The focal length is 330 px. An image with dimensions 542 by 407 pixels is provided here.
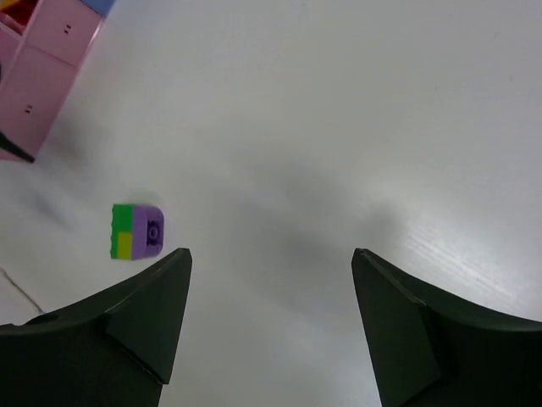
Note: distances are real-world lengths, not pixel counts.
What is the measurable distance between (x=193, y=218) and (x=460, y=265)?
280 millimetres

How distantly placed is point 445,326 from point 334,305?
0.276m

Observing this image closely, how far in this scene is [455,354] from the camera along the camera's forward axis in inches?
2.60

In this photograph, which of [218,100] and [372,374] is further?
[218,100]

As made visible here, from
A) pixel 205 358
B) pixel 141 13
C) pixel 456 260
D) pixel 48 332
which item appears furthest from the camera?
pixel 141 13

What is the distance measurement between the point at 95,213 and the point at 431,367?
44.4 cm

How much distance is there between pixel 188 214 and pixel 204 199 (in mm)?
27

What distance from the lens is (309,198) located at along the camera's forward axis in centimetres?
34.6

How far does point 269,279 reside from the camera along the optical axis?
355mm

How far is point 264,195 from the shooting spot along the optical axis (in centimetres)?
36.0

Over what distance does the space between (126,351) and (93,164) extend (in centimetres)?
41.1

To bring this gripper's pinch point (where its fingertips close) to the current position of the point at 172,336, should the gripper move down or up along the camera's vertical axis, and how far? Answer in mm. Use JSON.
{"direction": "down", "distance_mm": 25}

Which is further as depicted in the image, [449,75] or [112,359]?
[449,75]

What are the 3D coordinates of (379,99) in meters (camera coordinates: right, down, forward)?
(0.102, -0.107, 0.329)

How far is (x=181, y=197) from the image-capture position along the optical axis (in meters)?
0.390

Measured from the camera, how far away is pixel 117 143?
42.0 cm

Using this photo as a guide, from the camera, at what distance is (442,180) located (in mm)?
310

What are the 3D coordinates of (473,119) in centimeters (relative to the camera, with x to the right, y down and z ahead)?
(18.1, -8.2, 30.4)

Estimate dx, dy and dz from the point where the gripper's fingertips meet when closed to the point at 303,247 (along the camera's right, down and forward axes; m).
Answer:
(0.030, 0.019, 0.197)

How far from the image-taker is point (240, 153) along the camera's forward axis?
14.59 inches

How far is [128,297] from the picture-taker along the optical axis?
9.0 cm

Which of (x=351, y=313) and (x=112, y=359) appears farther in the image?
(x=351, y=313)

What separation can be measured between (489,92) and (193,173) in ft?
1.020

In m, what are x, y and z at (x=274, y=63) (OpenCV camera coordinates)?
(-0.003, -0.158, 0.363)

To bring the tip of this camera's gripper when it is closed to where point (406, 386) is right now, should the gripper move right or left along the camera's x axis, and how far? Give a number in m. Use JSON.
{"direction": "right", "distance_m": 0.038}

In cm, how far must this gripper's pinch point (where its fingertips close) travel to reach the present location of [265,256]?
21.1

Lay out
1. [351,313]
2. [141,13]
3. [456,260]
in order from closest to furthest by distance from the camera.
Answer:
[456,260], [351,313], [141,13]
